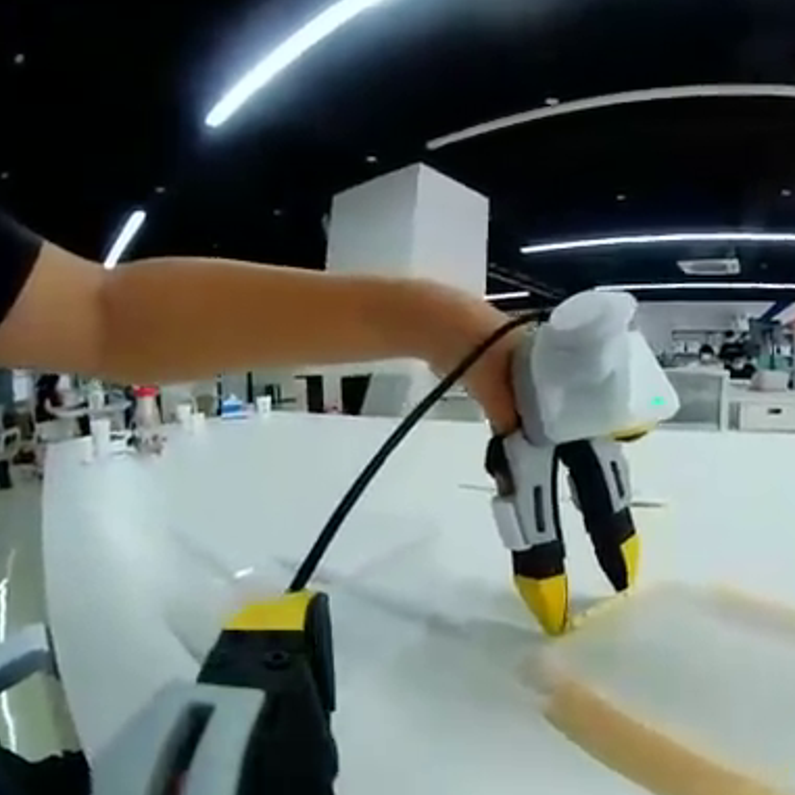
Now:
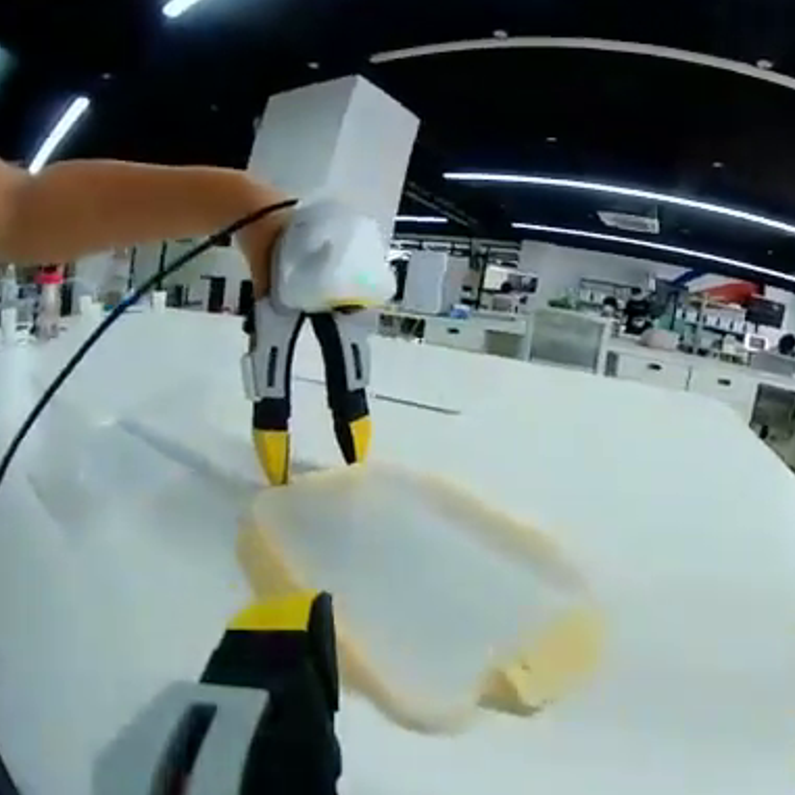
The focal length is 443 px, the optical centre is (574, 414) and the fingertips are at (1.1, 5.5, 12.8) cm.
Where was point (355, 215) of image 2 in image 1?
[626, 333]
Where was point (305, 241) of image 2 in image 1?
[585, 370]
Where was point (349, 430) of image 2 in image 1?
[620, 554]
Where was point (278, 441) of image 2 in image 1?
[556, 587]
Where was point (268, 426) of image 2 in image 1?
[541, 573]
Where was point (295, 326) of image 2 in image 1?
[552, 458]
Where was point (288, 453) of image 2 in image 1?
[567, 597]
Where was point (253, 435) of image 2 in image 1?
[518, 583]
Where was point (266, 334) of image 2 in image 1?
[526, 474]
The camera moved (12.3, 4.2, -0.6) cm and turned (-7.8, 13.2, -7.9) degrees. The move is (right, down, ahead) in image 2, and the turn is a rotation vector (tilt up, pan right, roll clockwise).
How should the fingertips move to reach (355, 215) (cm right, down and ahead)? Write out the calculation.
Match in image 1: (626, 333)
Lens distortion: too large to triangulate
Estimated depth ≈ 22.4 cm
Right of the camera ≈ -13.2 cm
Down from the camera ≈ -12.0 cm
From the fingertips = (right, down, depth) − fingertips = (-13.2, -12.0, 22.4) − (1.1, 5.5, 12.8) = (-14.3, -17.5, 9.6) cm
Between the fingers? no
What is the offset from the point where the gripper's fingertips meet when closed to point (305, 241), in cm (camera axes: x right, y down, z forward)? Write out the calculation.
Match in image 1: (585, 370)
Lens distortion: too large to triangulate
Estimated depth ≈ 20.5 cm
Right of the camera ≈ -15.4 cm
Down from the camera ≈ -9.9 cm
From the fingertips = (right, down, depth) − fingertips = (-15.4, -9.9, 20.5) − (1.1, 5.5, 12.8) = (-16.5, -15.4, 7.7) cm
Between the fingers? no
